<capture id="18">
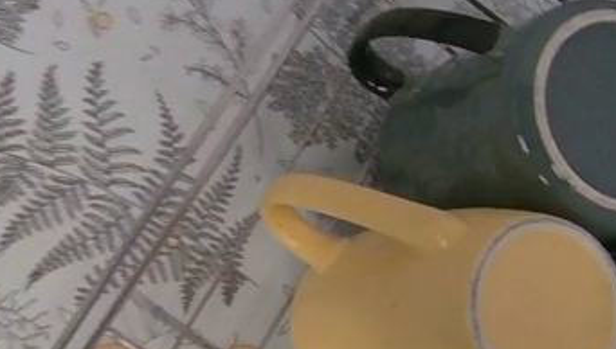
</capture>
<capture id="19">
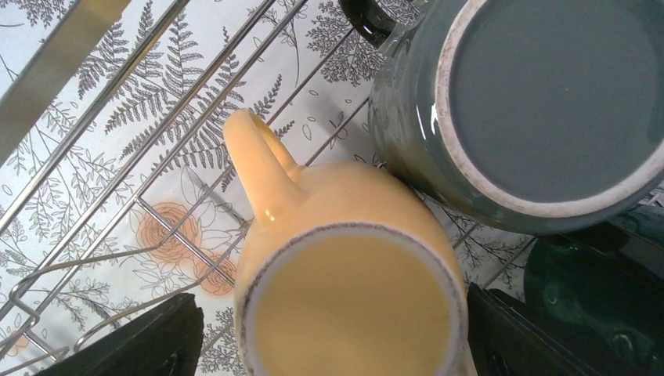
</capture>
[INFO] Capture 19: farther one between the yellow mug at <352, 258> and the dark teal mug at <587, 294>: The dark teal mug
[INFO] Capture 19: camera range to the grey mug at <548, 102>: 0.091m
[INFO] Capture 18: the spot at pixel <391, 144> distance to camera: 0.338m
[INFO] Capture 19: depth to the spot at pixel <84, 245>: 0.217m
